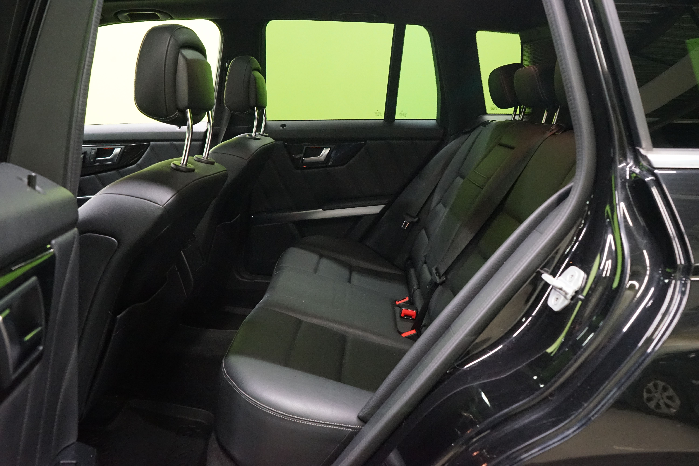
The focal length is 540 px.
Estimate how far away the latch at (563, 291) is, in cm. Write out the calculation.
Edge pixels: (545, 281), (583, 271)
Real size: about 6.1 cm
Apparent size = sqrt((583 - 545)^2 + (281 - 271)^2) = 39 px
Depth = focal length * real size / apparent size = 540 * 6.1 / 39 = 84.5 cm
